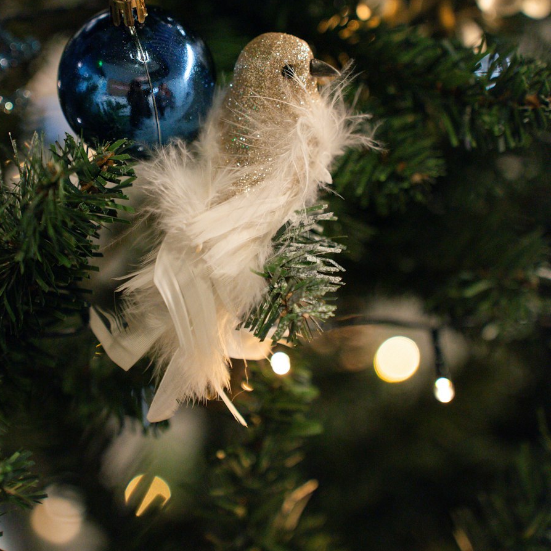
How much is the distance from the string fairy light located at [441, 371] to the bird ornament located at [224, 220] in metres? Roughly is fine. Use a full sentence.

As the crow flies, the string fairy light located at [441, 371] to the bird ornament located at [224, 220] is 0.15 meters.

How much is the distance from the surface at [277, 264] to the blue bauble ornament located at [135, 76] in metres? Roughly is fine. Use a full sentence.

As the crow flies, the surface at [277, 264] to the blue bauble ornament located at [135, 76] is 0.08 meters.

How much is the distance from the surface at [280, 1] to the surface at [175, 296] in metres? Roughly is fine. Use a full sentence.

As the crow flies, the surface at [280, 1] to the surface at [175, 296] is 0.18 meters.

Looking at this photo, is the bird ornament located at [224, 220] or the string fairy light located at [441, 371] farther from where the picture was taken? Use a full sentence.

In this photo, of the bird ornament located at [224, 220] and the string fairy light located at [441, 371], the more distant one is the string fairy light.

